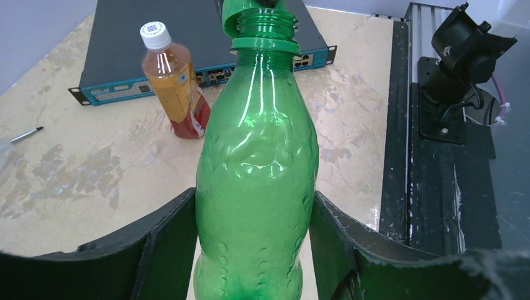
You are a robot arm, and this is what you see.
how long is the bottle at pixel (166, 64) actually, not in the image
17.8 cm

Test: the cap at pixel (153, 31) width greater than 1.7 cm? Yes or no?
yes

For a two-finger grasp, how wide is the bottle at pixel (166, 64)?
5.9 cm

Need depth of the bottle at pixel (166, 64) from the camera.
32.9 cm

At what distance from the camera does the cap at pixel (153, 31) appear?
30.9 cm

